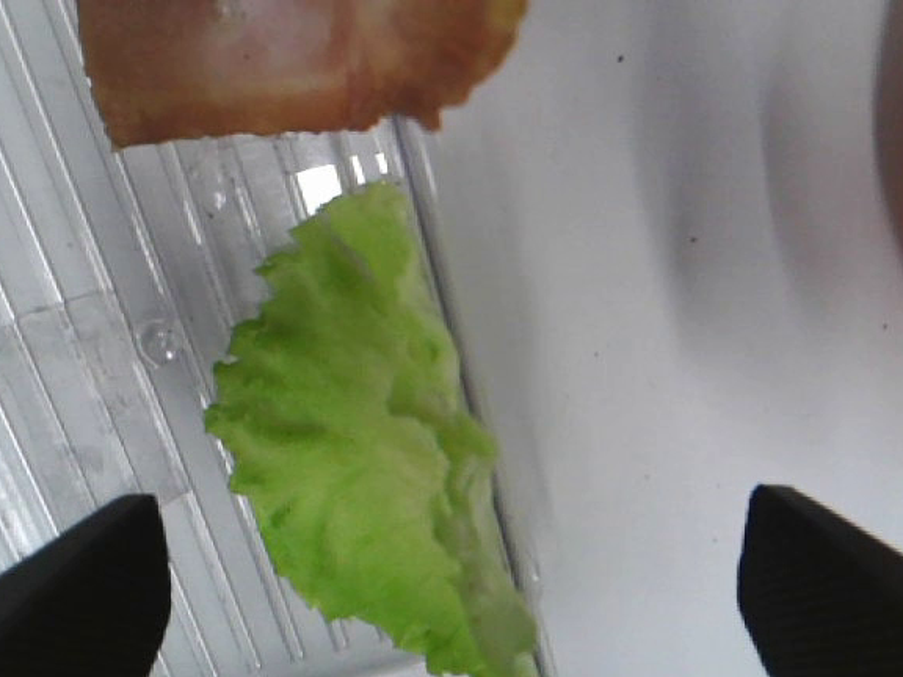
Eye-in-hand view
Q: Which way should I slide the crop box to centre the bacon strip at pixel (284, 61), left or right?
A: Left
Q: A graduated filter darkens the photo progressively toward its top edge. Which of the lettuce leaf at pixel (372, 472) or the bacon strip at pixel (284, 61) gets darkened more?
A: The bacon strip
